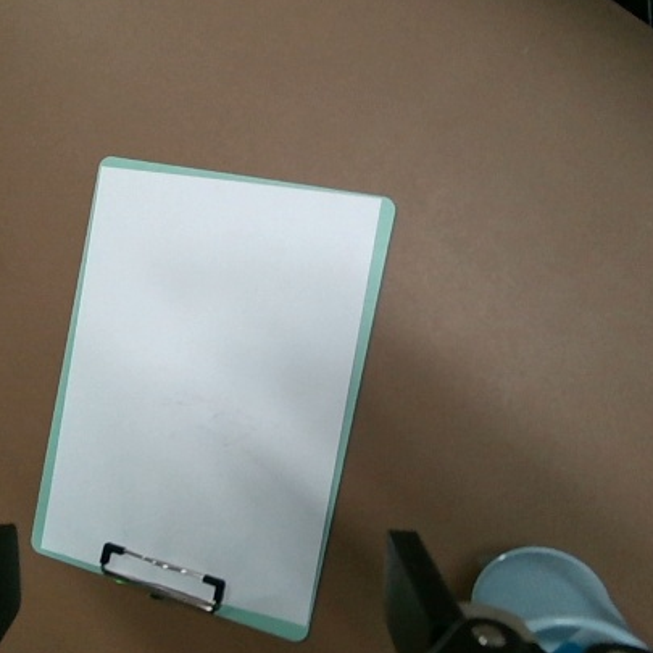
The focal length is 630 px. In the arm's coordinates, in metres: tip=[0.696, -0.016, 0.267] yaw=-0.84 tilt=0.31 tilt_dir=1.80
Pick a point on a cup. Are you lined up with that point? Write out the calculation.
Cup: pixel (542, 586)
Spot straight below the gripper: (336, 415)
Gap right in the picture ≈ 0.118 m
Gap up in the picture ≈ -0.086 m
Picture right, in the arm's axes = (cos(yaw), sin(yaw)) = (cos(-0.84), sin(-0.84)) = (0.667, -0.745)
Picture up, in the arm's axes = (-sin(yaw), cos(yaw)) = (0.745, 0.667)
Move = gap right * picture right + gap up * picture up = 0.118 * (0.667, -0.745) + (-0.086) * (0.745, 0.667) = (0.015, -0.145) m
Target = tip + move = (0.696, -0.016) + (0.015, -0.145) = (0.711, -0.161) m
Length of the move = sqrt(0.015^2 + (-0.145)^2) = 0.146 m
Lined up (within 0.02 m)? 0.146 >= 0.02, so no
